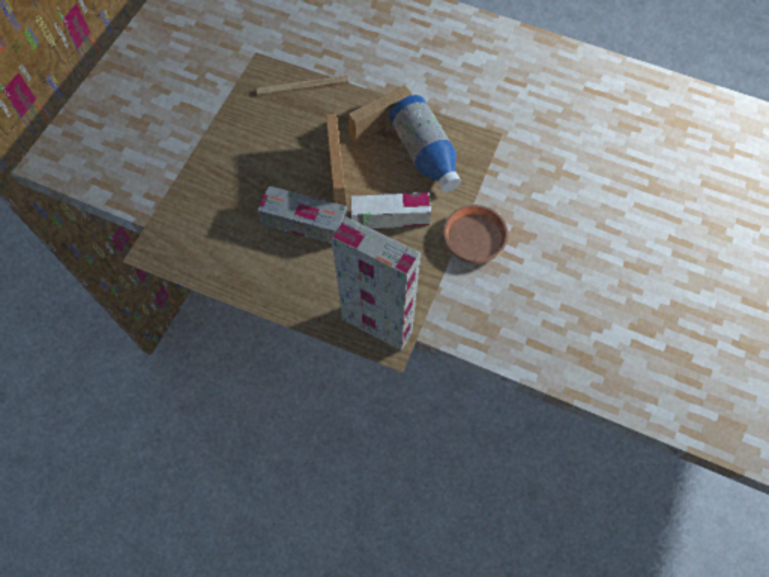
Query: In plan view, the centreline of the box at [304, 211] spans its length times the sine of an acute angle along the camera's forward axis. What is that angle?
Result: 17 deg
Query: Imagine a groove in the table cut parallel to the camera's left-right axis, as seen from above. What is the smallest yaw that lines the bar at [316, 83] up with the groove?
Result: 10 deg
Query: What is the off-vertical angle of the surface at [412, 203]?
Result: 90 deg
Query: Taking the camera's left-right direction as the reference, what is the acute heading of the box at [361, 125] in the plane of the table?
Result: 33 deg
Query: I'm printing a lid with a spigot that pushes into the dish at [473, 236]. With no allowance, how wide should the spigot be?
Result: 8.5 cm
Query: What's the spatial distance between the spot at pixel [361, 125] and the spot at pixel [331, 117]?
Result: 6.1 cm
